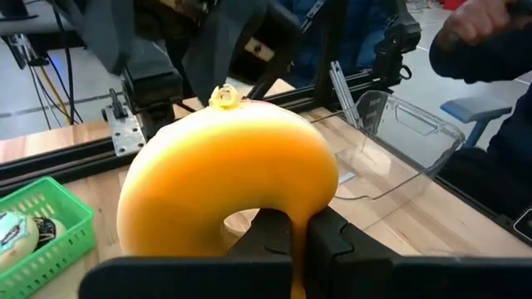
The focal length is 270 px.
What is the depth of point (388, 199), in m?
0.42
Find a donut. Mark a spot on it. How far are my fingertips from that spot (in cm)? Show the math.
Where the fingertips would meet: at (293, 199), depth ≈ 11.0 cm
Donut: at (241, 158), depth ≈ 6.9 cm
Ahead = object depth − fingertip depth = 6.9 − 11.0 = -4.1 cm
Right of the fingertips ≈ -1.7 cm
Down from the fingertips ≈ -1.7 cm
Total distance = √(ahead² + right² + down²) = √((-4.1)² + (-1.7)² + (-1.7)²) = 4.8 cm
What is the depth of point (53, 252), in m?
0.28
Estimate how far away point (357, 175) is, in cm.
45.6
